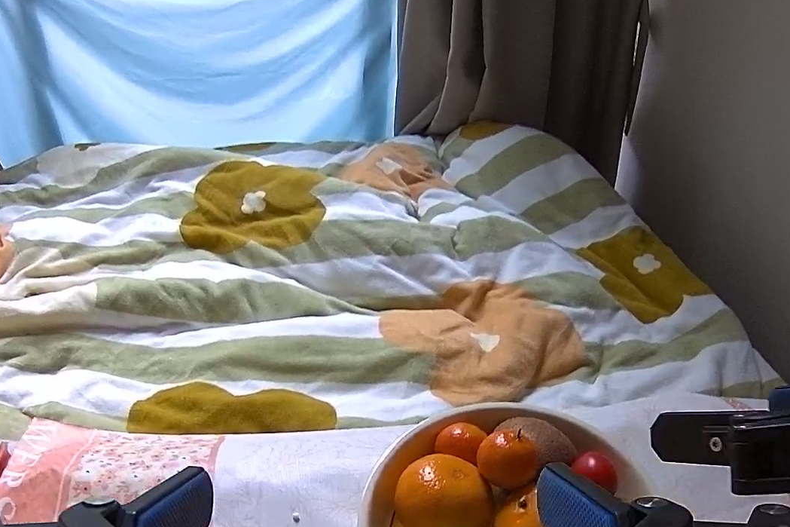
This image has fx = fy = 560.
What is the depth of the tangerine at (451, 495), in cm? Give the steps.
True size ~ 5.7 cm
Edge pixels: (394, 500), (490, 492)
Size in pixels = sqrt((490 - 394)**2 + (500 - 492)**2) = 96 px
Depth = focal length * true size / size in pixels = 560 * 5.7 / 96 = 33.2 cm
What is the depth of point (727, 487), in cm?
37.4
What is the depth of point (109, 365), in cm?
72.0
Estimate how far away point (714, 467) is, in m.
0.389
